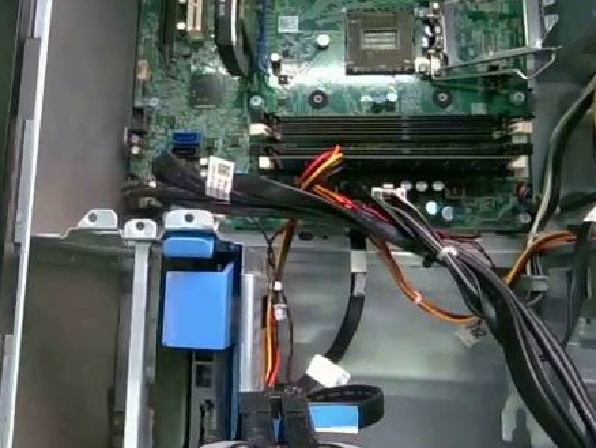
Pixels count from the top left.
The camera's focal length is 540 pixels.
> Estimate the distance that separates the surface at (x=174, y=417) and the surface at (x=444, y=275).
In the real scene, the surface at (x=174, y=417) and the surface at (x=444, y=275) are separated by 20.3 centimetres, point to point.
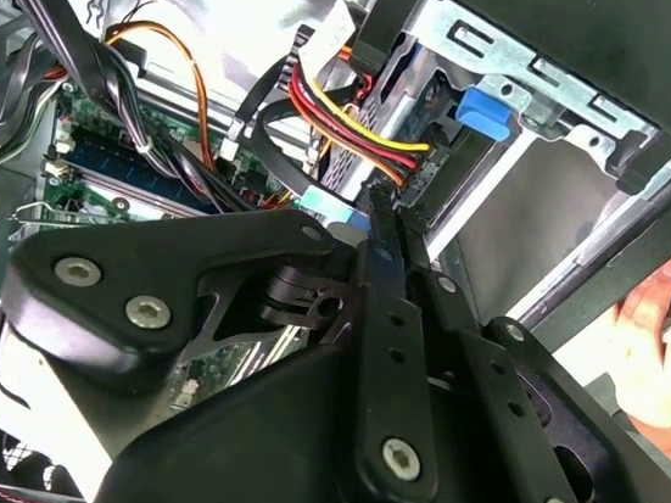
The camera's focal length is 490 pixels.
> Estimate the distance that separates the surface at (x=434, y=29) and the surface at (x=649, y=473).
In the real scene, the surface at (x=434, y=29) and the surface at (x=649, y=473) are separated by 10.8 centimetres, point to point.
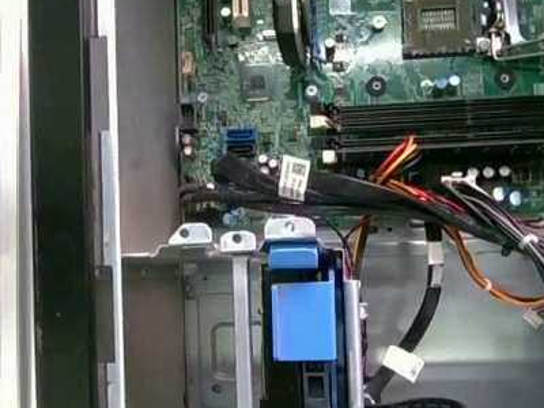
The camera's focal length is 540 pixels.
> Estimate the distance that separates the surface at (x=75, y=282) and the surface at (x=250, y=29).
In the real scene, the surface at (x=75, y=282) and the surface at (x=250, y=29) are separated by 21.5 centimetres, point to point.
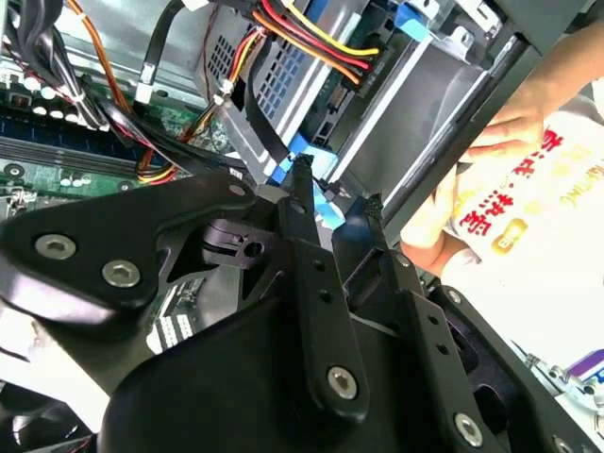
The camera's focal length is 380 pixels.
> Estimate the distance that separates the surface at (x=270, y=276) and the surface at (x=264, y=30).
In the real scene, the surface at (x=270, y=276) and the surface at (x=264, y=30) are separated by 16.8 centimetres, point to point.
